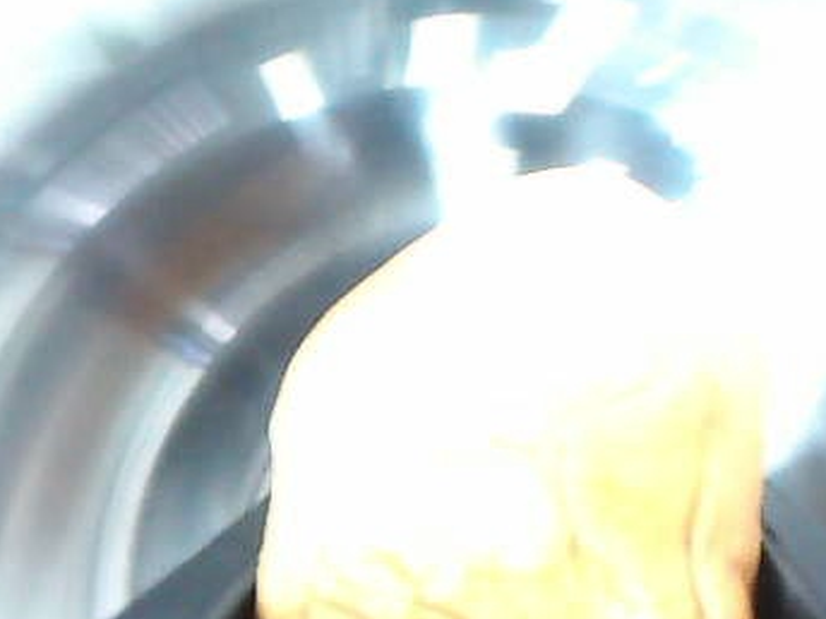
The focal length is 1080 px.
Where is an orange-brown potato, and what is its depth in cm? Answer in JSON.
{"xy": [507, 555], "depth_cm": 8.2}
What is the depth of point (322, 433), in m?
0.090
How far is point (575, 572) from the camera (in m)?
0.082
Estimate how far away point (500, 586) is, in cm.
8.1
